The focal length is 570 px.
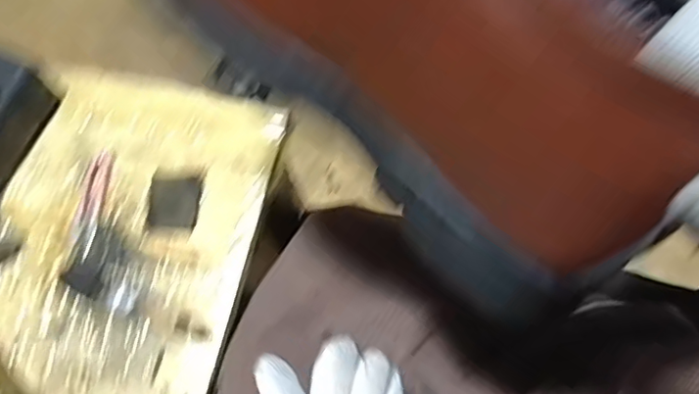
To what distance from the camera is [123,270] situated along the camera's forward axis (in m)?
0.50

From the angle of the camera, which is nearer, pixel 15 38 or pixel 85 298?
pixel 85 298

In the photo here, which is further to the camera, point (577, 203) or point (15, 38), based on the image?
point (15, 38)

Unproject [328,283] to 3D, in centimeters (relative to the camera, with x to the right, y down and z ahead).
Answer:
(-1.9, 7.7, 50.7)

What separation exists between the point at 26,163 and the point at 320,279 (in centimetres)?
31.5

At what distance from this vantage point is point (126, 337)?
19.24 inches

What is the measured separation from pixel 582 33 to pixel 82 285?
47.2 cm

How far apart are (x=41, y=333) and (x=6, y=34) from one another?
143.5cm

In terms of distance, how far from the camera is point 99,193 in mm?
539

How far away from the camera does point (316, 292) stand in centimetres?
50.7

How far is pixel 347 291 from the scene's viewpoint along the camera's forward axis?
1.648ft

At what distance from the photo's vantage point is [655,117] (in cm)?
15.7

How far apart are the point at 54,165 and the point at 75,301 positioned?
0.14m

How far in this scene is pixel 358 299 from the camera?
0.50m

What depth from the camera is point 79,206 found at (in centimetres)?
53.0

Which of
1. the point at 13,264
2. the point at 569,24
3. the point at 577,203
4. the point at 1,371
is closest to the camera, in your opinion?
the point at 569,24

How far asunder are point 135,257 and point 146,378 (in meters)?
0.11

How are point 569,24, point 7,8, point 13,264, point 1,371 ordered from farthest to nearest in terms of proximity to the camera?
point 7,8, point 13,264, point 1,371, point 569,24

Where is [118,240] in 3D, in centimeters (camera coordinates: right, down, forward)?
(-21.3, 4.0, 52.2)

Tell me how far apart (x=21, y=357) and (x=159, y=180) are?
0.19 m

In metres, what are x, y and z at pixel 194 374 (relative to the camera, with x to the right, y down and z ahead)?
(-0.129, 0.148, 0.472)

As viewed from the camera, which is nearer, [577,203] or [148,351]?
[577,203]

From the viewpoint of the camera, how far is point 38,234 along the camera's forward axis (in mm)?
528
